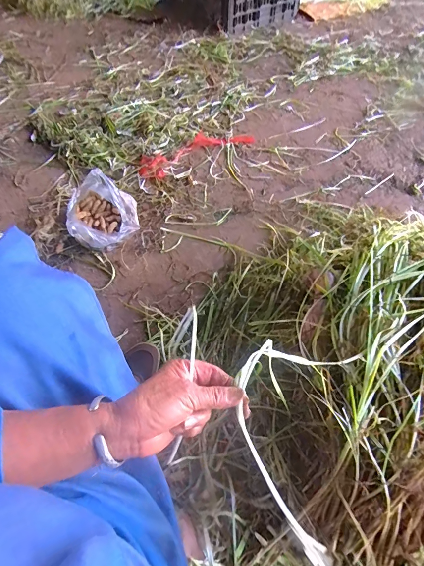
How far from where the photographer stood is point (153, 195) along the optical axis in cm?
101.7

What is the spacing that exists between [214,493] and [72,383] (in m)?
0.309

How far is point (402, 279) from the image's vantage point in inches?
21.71

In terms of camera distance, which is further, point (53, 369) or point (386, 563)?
point (386, 563)

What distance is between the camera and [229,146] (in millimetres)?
1170

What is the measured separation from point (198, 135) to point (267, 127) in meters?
0.277

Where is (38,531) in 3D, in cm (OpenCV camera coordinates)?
(-11.6, 16.5, 21.3)

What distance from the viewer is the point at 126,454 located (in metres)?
0.297

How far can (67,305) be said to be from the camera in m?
0.368

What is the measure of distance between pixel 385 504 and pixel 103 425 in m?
0.377

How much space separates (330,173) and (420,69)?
3.211ft

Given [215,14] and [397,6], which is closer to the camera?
[215,14]

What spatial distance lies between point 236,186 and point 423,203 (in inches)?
23.82

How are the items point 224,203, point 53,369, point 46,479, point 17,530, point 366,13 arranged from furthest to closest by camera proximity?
point 366,13 → point 224,203 → point 53,369 → point 46,479 → point 17,530

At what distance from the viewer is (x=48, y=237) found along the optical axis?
90.7 centimetres

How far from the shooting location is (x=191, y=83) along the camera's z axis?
1.431 metres

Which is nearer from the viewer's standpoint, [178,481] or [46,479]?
[46,479]

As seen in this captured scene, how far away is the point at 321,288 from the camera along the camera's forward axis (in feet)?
2.018

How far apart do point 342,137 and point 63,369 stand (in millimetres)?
1249

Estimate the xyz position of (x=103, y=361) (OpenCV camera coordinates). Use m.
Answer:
(-0.148, 0.106, 0.435)

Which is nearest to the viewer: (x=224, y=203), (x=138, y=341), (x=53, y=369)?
(x=53, y=369)

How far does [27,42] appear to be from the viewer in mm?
1703

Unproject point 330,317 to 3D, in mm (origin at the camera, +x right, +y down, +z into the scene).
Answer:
(205, 61, 554)
